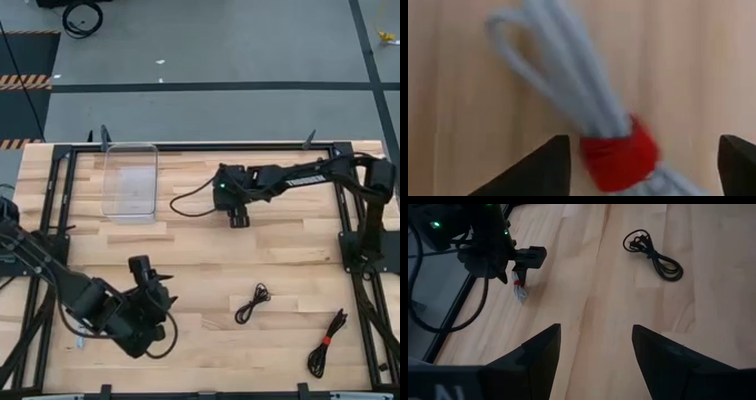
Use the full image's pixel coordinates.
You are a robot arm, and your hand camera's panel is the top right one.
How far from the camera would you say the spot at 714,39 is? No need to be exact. 5 inches.
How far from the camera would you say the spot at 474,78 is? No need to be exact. 5 inches.
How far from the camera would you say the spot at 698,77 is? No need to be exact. 5 inches.
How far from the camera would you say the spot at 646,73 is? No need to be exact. 5 inches.
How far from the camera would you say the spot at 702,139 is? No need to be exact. 5 inches.
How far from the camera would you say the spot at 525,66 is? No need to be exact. 5 inches.
